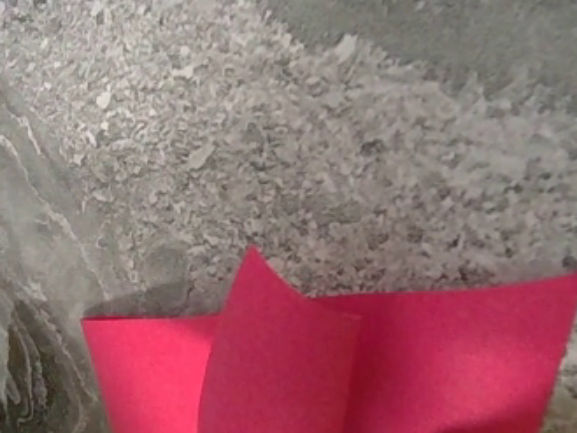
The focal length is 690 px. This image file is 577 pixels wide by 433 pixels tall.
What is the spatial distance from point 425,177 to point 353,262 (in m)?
0.016

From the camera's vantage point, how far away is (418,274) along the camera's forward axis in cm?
9.1

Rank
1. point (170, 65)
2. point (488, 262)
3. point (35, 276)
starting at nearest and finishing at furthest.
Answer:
point (488, 262) → point (170, 65) → point (35, 276)

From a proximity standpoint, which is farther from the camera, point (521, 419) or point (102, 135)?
point (102, 135)

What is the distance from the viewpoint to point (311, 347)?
0.099 meters

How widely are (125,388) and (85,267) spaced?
2.5 centimetres

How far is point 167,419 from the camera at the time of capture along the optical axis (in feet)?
0.400

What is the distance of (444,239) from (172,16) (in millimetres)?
52

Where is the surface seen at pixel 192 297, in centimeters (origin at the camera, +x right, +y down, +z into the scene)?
(-1.6, 1.4, 11.4)

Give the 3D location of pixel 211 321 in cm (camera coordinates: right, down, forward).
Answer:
(-1.3, 1.7, 11.1)

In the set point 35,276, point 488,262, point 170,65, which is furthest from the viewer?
point 35,276

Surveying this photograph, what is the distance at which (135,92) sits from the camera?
0.366ft

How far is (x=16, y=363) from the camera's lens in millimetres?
152

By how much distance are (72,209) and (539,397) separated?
86 millimetres

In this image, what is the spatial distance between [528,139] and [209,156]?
0.152ft

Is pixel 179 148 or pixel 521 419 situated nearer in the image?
pixel 521 419

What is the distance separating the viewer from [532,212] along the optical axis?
81 millimetres

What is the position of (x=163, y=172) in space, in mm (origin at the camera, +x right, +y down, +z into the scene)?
(-21, -7, 112)

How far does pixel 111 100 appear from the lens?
0.378 ft

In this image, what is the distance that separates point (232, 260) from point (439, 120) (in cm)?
4.0

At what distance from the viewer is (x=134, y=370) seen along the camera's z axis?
0.124 m

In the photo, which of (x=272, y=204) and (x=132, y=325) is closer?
(x=272, y=204)

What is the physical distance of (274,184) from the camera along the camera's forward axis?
0.100m
